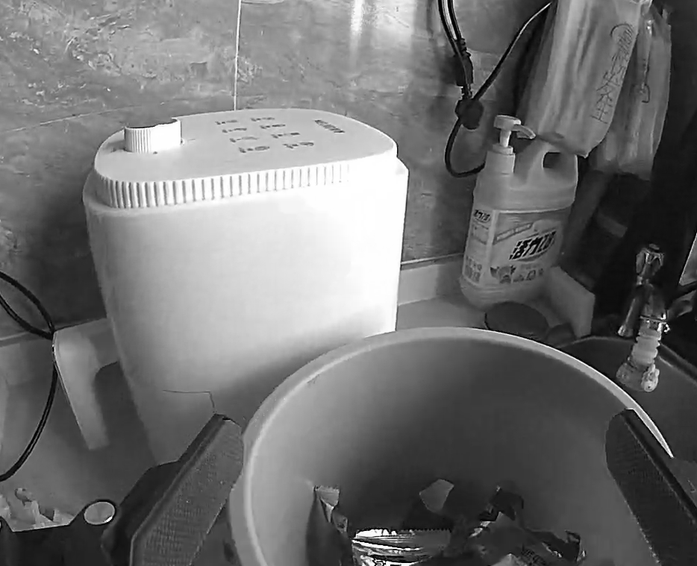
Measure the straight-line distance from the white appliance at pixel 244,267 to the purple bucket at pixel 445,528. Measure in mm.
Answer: 207 millimeters
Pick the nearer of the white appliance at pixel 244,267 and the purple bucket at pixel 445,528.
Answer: the white appliance
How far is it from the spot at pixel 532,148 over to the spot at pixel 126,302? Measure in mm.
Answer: 454 millimeters
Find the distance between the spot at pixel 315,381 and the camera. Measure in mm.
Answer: 222 millimeters
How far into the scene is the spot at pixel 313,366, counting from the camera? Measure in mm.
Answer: 226 millimeters
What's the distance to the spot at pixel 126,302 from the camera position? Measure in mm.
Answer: 225 millimeters
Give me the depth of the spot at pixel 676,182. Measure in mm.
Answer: 503 millimeters
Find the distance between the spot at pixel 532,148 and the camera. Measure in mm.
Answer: 488 millimeters
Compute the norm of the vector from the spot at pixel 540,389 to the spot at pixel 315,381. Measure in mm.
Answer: 122 millimeters
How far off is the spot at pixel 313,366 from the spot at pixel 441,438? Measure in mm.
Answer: 104 millimeters
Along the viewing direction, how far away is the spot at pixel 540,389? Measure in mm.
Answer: 232 millimeters
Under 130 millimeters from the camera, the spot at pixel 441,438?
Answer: no
